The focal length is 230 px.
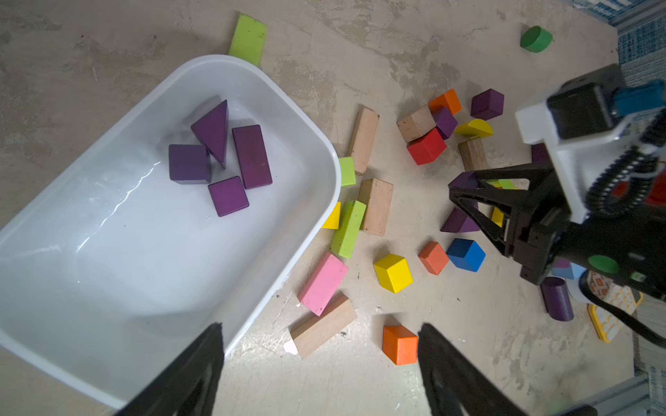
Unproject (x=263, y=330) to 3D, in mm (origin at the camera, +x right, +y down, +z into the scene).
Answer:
(-63, 129, 248)

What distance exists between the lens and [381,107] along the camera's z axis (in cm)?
30.2

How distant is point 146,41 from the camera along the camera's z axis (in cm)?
22.4

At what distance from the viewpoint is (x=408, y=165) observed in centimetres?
31.3

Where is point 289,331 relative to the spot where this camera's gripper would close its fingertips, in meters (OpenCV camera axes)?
(-0.036, 0.084, 0.162)

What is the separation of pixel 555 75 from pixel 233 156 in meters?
0.566

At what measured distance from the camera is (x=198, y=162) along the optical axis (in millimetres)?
206

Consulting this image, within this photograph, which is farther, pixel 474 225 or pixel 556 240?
pixel 474 225

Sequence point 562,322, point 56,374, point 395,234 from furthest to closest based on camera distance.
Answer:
point 562,322 → point 395,234 → point 56,374

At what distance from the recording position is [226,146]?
0.240 metres

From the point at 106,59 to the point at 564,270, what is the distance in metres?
0.656

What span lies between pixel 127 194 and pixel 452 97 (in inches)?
15.10

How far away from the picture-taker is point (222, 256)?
237 mm

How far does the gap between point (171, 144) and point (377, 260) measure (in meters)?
0.256

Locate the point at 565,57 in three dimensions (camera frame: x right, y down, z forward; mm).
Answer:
(447, -247, 425)

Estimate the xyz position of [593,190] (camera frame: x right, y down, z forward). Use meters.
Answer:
(0.185, -0.007, 0.158)

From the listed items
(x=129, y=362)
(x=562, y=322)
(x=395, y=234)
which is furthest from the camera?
(x=562, y=322)

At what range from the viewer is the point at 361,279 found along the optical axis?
0.287 meters

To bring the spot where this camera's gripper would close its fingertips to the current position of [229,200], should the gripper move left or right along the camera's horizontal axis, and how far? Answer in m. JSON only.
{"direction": "left", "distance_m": 0.085}

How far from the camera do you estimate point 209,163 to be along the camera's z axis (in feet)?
0.737

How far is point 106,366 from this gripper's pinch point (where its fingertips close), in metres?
0.177

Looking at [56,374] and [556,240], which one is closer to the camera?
[56,374]

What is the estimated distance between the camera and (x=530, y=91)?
0.393m

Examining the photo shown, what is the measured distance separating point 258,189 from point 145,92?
13.5 centimetres

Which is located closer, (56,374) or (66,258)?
(56,374)

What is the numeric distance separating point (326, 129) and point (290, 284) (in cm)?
17.2

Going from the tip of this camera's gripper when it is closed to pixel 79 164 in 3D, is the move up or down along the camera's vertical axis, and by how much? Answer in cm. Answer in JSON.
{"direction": "up", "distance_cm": 7.3}
